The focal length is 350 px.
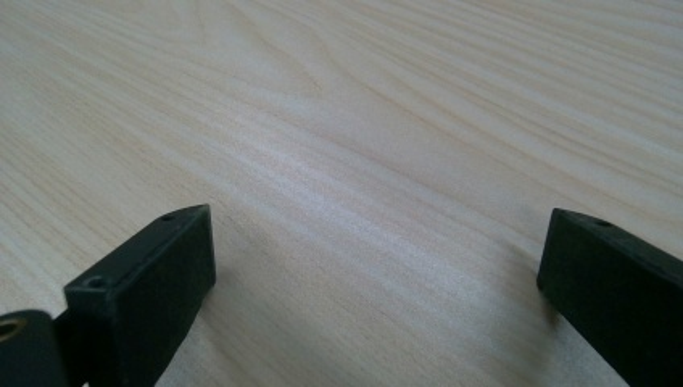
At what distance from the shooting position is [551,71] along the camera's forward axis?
0.436 ft

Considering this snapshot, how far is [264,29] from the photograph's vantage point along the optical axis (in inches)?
5.69

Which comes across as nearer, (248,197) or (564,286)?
(564,286)

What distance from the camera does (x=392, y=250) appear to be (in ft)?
0.333

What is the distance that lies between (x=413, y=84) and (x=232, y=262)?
0.089m

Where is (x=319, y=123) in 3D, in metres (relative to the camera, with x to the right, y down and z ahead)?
(-0.007, -0.025, 0.122)

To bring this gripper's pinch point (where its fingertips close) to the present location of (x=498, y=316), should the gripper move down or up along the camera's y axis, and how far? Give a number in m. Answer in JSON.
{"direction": "down", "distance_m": 0.024}

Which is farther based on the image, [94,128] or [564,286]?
[94,128]

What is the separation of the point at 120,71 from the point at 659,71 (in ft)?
0.677

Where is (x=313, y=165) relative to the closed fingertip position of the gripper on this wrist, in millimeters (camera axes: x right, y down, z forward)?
(-18, -18, 2)

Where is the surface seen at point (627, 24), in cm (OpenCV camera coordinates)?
(11.9, -7.0, 14.4)

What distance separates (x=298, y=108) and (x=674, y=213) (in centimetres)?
12.3

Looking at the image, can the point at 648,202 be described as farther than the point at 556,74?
No

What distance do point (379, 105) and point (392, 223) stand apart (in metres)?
0.046

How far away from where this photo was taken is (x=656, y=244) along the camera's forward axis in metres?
0.101

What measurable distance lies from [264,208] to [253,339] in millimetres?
37

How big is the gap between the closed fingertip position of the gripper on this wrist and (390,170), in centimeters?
1.8

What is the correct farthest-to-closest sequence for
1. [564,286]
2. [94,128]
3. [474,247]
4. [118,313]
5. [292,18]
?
[292,18] → [94,128] → [474,247] → [564,286] → [118,313]

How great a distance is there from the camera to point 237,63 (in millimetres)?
136

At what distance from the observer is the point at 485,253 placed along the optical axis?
101 millimetres

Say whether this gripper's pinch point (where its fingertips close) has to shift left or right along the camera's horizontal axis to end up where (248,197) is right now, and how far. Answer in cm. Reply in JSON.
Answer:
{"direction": "left", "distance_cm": 3.8}

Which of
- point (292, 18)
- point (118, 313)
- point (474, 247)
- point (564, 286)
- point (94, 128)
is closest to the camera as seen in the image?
point (118, 313)

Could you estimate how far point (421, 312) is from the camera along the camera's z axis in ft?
0.307

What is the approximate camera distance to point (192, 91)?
12.9cm

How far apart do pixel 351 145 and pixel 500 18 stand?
91 millimetres

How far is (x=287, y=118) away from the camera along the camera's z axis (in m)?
0.123

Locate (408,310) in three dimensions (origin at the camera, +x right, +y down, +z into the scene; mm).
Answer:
(18, 31, 94)
